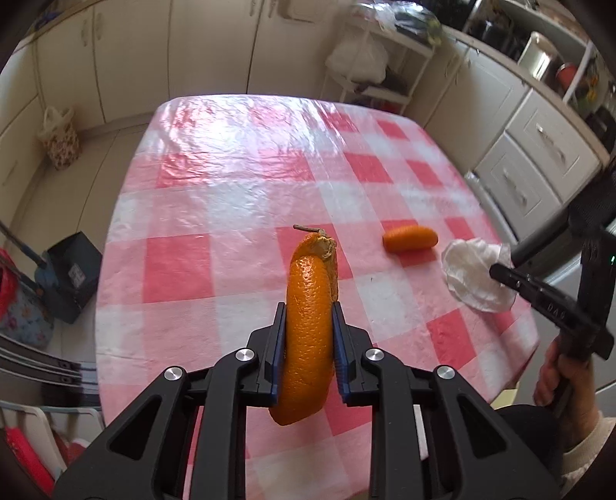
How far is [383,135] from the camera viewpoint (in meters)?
0.349

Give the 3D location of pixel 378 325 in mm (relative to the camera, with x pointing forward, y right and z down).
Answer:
(176, 57, 60)

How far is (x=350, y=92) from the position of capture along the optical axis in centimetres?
77.7

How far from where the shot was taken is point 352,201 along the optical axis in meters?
0.242

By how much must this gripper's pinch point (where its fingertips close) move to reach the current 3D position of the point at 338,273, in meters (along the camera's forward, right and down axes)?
(0.062, 0.027, -0.015)

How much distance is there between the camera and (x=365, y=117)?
0.367m

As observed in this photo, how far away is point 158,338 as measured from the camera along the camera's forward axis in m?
0.128

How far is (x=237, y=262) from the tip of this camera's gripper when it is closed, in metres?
0.073

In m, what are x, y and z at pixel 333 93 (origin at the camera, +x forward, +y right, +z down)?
(0.921, 0.125, -0.724)

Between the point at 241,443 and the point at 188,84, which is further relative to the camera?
the point at 188,84

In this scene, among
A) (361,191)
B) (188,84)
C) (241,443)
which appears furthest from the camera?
(188,84)

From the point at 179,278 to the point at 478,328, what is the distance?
0.939 feet

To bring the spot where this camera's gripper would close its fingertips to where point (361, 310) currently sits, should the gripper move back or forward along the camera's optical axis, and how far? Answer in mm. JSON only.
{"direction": "forward", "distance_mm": 49}

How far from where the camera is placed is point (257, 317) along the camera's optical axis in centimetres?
15.7

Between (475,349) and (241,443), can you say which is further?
(475,349)

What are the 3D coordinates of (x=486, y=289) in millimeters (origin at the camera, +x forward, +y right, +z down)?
(204, 199, 44)

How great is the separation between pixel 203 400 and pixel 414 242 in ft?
0.709

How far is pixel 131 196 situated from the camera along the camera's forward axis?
0.178 metres

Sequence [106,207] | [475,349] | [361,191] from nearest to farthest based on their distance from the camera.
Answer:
[475,349], [361,191], [106,207]

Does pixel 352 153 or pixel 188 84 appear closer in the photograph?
pixel 352 153

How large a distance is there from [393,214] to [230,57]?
99.6 centimetres

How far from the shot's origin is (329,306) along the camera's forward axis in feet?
0.364

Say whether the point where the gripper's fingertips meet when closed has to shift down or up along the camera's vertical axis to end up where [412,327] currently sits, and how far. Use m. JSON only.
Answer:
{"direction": "down", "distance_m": 0.032}

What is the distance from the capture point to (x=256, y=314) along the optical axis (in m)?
0.158

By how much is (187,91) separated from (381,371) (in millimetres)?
1186

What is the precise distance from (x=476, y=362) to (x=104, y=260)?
0.351 metres

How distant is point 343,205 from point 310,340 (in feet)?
0.548
